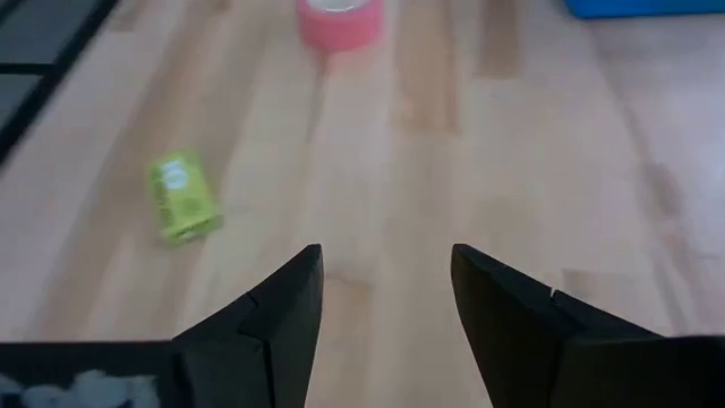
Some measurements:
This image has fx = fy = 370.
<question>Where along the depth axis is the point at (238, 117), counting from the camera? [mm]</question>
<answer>The point at (238, 117) sits about 232 millimeters away.</answer>
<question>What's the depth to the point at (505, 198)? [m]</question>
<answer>0.194 meters, roughly.</answer>
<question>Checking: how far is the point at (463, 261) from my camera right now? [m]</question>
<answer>I'd estimate 0.109 meters.</answer>
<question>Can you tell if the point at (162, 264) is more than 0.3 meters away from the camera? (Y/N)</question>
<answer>N</answer>
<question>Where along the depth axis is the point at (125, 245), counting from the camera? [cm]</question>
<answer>The depth is 19.0 centimeters.</answer>
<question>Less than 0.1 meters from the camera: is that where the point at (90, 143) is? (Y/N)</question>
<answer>N</answer>
